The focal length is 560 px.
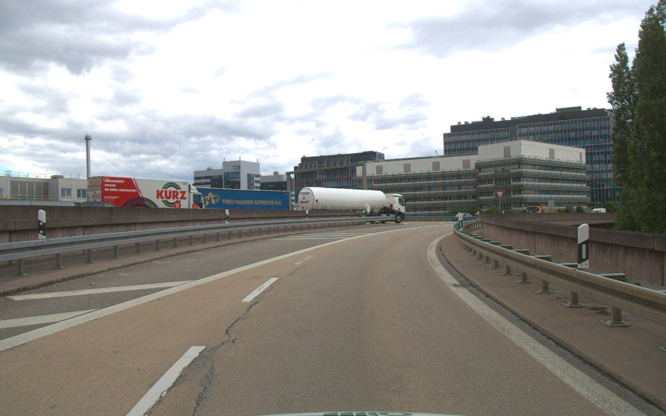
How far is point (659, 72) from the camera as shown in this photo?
31779 millimetres

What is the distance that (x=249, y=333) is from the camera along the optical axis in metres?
6.87

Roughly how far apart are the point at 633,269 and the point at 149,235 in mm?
12498

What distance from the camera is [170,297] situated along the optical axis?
9.37m

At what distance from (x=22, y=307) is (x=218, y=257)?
8433 millimetres

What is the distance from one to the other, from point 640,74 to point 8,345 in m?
35.7

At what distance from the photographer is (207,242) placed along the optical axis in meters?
21.5

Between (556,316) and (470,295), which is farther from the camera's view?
(470,295)

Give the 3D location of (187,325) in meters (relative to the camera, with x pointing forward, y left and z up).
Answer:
(7.18, 1.93, -1.47)

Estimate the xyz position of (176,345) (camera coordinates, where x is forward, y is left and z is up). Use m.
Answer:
(6.12, 1.78, -1.47)

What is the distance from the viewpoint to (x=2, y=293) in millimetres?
8901

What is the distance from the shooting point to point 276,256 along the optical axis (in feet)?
57.0

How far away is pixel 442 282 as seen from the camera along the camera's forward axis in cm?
1186

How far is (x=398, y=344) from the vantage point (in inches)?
249

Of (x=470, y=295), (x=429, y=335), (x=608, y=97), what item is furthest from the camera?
(x=608, y=97)

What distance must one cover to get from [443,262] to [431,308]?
7.72m

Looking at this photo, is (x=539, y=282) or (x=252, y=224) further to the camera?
(x=252, y=224)

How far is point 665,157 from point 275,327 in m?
30.0

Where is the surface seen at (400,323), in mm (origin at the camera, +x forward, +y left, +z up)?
(7590, -847, -1536)

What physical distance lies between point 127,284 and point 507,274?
7.81m

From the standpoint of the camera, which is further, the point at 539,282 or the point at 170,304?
the point at 539,282

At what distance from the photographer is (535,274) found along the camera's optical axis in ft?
29.7

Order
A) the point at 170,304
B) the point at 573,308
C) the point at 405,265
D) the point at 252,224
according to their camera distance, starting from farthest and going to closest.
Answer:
1. the point at 252,224
2. the point at 405,265
3. the point at 170,304
4. the point at 573,308
